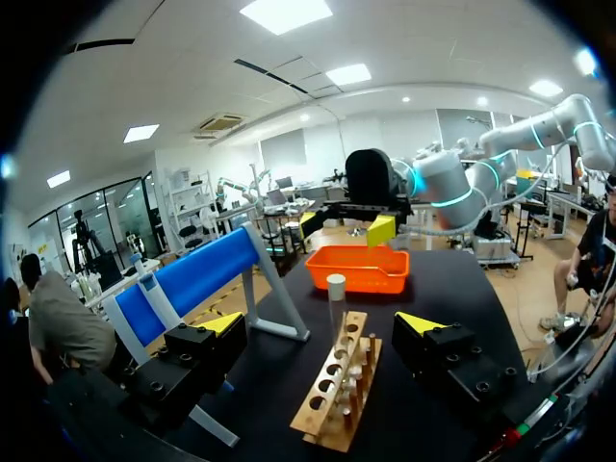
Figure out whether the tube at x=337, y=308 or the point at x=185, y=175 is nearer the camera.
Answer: the tube at x=337, y=308
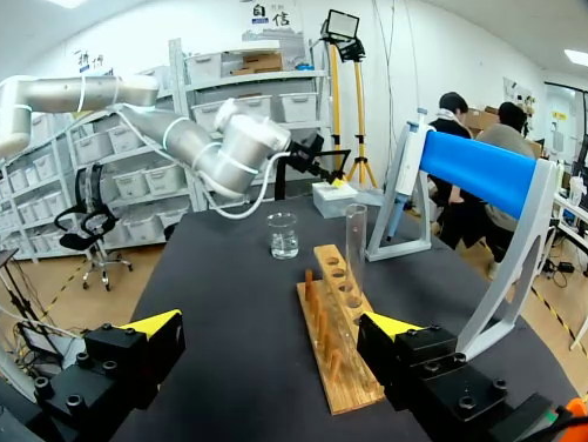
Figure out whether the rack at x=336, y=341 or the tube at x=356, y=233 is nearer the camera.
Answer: the tube
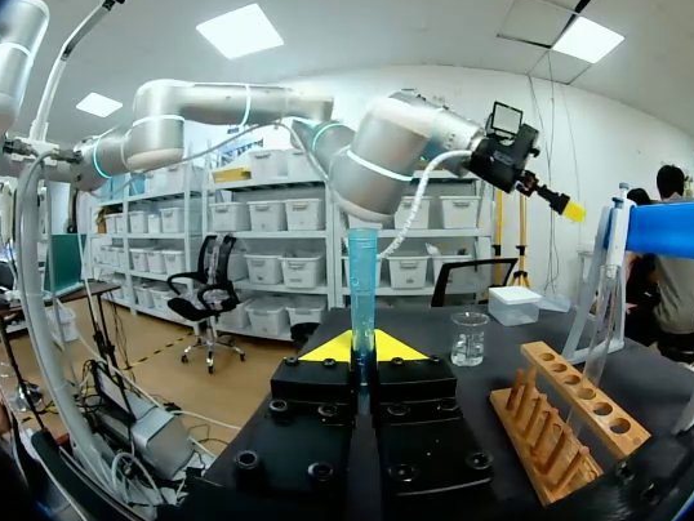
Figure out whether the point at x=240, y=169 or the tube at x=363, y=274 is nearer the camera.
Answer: the tube at x=363, y=274
